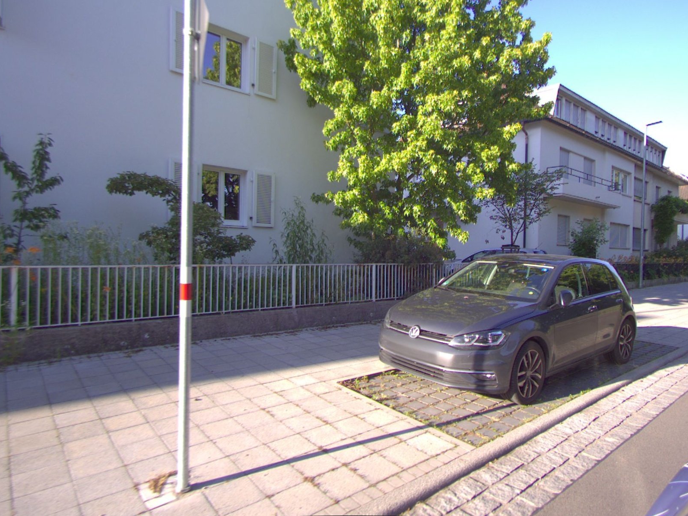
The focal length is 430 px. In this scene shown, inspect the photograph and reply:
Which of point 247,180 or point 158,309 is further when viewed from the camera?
point 247,180

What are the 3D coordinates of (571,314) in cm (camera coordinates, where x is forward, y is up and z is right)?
(471, -61, 254)

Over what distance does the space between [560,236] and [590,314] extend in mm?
16921

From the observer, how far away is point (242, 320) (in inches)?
267

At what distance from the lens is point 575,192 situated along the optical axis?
733 inches

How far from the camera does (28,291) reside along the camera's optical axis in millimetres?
5177

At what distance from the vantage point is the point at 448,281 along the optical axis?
5.74 meters

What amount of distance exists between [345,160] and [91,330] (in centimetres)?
585

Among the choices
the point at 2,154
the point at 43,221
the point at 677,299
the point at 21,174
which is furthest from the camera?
the point at 677,299

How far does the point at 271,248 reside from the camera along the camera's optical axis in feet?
33.3

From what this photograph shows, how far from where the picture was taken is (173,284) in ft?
24.3

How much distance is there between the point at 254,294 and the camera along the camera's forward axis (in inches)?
286

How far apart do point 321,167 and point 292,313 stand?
15.8ft

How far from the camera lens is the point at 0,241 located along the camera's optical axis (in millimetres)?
6061

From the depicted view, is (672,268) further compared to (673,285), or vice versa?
(672,268)

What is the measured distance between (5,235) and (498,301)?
720 cm

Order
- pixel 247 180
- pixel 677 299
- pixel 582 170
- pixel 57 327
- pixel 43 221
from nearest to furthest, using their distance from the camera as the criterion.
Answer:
pixel 57 327 → pixel 43 221 → pixel 247 180 → pixel 677 299 → pixel 582 170

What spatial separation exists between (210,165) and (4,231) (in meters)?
3.78

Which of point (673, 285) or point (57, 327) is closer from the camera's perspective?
point (57, 327)

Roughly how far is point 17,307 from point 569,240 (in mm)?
21466

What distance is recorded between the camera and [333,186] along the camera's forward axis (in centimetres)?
1120

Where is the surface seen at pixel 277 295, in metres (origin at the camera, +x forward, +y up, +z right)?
(7.31, -0.61, -1.12)

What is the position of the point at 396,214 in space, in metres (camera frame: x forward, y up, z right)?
(10.00, 0.98, 1.24)
